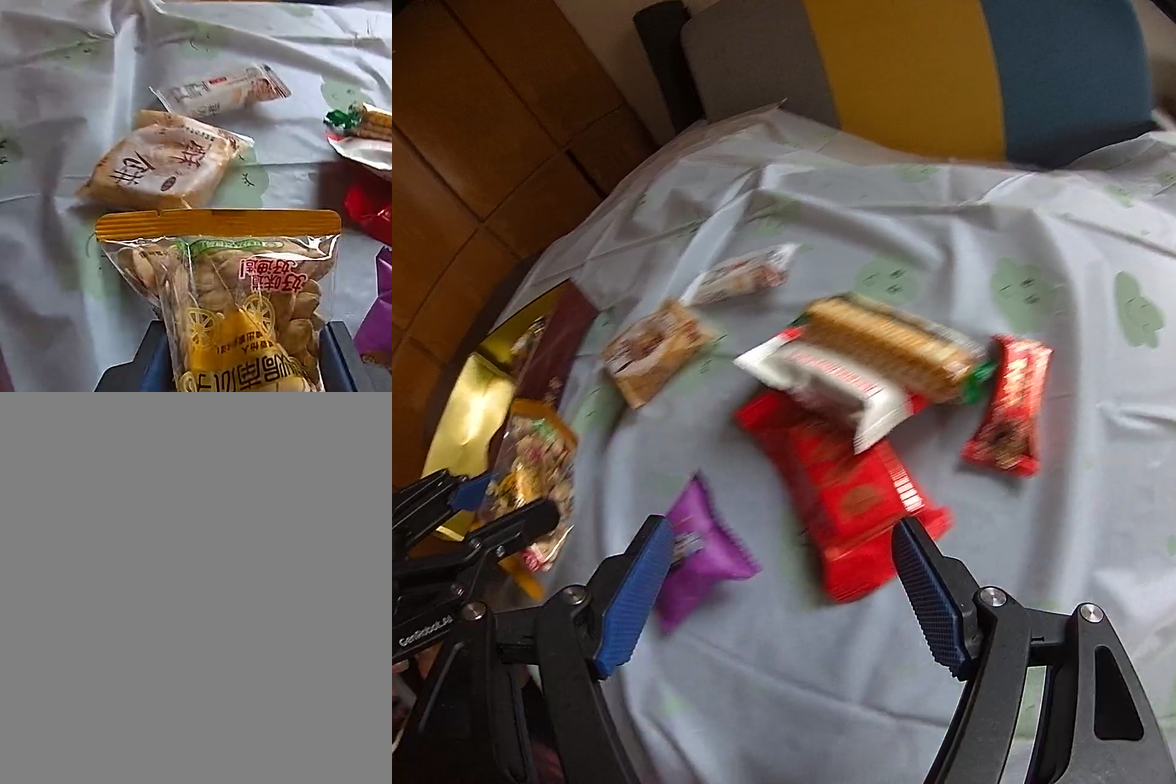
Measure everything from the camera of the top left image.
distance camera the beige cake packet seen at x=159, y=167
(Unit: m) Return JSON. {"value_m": 0.213}
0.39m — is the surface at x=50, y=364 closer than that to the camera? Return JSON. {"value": true}
